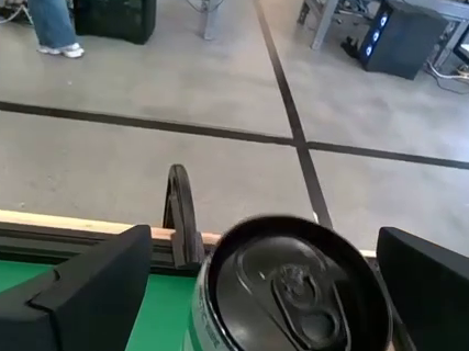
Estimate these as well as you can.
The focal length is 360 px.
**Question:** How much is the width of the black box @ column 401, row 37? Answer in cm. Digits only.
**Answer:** 54.8

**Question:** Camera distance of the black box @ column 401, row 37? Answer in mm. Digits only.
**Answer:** 2832

